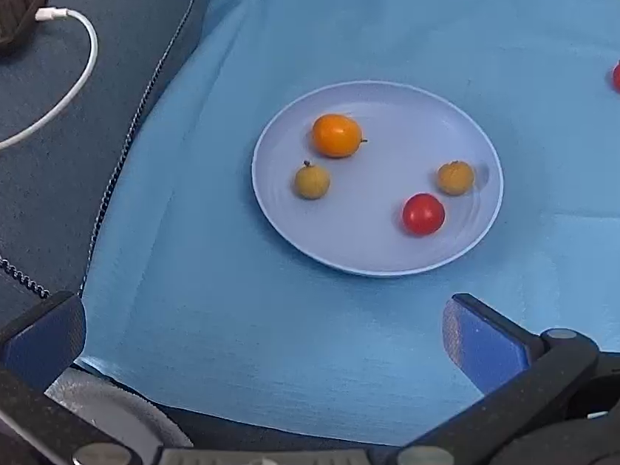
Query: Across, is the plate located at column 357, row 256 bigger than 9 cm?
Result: yep
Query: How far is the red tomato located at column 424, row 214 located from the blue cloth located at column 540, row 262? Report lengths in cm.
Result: 9.7 cm
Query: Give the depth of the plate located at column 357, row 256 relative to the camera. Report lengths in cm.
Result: 37.2 cm
